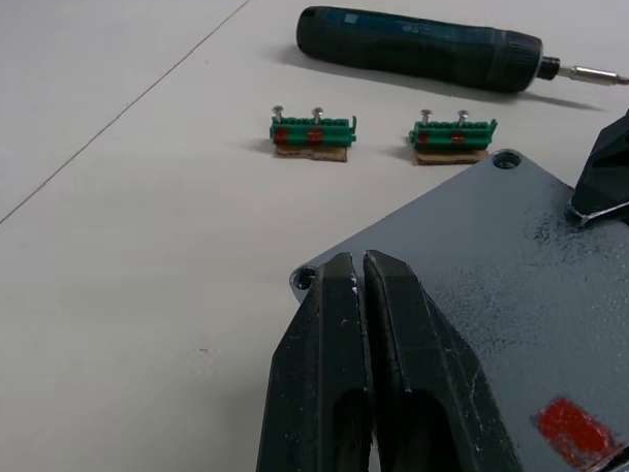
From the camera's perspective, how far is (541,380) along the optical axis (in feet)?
0.290

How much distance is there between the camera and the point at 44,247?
187mm

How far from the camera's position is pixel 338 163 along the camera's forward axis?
238 mm

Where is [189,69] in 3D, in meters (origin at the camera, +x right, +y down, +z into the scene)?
(-0.095, -0.126, 0.305)

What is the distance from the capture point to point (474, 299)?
0.103 meters

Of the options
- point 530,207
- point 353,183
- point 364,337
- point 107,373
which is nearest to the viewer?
point 364,337

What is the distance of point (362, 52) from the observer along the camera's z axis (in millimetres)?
298

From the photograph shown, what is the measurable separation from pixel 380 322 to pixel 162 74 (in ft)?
0.959

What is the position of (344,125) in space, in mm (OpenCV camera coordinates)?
(17, -65, 236)

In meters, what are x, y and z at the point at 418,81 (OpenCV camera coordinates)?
(0.080, -0.118, 0.306)

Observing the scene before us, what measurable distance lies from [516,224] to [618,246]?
0.025 meters

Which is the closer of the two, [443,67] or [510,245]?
[510,245]

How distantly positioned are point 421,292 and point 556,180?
2.87 inches

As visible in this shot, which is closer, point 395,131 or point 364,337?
point 364,337

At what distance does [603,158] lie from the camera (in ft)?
0.393

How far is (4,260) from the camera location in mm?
181

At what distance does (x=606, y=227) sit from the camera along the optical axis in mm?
107

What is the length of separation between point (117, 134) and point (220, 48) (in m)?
0.132

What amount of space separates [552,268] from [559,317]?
1.4cm

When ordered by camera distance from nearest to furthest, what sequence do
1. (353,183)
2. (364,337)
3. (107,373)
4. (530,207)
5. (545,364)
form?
(364,337) < (545,364) < (530,207) < (107,373) < (353,183)

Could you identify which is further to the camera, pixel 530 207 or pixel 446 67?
pixel 446 67

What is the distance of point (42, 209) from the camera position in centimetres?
20.4

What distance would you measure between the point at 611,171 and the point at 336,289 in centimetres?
9.9
